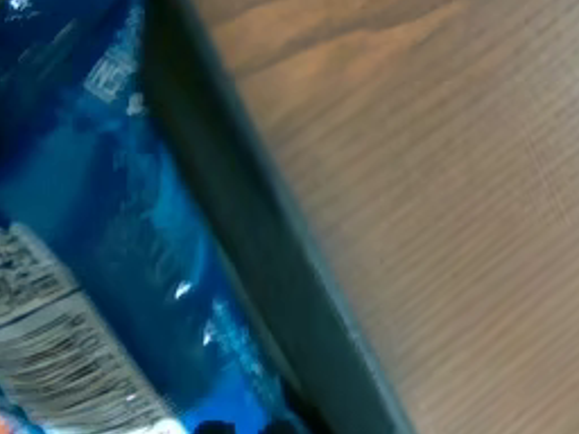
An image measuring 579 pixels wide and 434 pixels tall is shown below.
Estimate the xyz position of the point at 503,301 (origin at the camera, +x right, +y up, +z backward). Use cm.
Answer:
(6.7, -2.7, -23.9)

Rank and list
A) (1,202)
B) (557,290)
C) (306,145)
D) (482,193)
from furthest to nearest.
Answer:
1. (557,290)
2. (482,193)
3. (306,145)
4. (1,202)

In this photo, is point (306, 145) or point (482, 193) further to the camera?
point (482, 193)

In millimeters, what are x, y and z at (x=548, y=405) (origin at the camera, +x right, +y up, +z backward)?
(87, -64, -257)

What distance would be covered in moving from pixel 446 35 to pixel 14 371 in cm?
15.9

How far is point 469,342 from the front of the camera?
23.7 cm

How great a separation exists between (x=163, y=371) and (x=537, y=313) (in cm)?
17.5

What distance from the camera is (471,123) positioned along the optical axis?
0.22 metres

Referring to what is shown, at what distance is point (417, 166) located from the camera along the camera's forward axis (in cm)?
21.6

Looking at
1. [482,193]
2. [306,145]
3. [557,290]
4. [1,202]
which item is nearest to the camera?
[1,202]

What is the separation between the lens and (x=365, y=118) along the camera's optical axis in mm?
206

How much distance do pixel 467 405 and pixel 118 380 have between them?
0.17 m

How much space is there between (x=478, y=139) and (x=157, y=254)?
0.15 m

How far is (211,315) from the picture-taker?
0.11 metres

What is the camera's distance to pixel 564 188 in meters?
0.24

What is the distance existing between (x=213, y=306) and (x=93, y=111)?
3.4 cm

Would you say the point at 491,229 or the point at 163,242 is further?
the point at 491,229

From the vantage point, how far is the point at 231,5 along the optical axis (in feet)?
0.60

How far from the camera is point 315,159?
7.95 inches

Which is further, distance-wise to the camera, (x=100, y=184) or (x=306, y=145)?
(x=306, y=145)

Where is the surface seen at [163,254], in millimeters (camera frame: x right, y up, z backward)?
(-17, -5, -98)

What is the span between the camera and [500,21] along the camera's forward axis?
8.54 inches

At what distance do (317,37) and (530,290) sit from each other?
4.37 inches
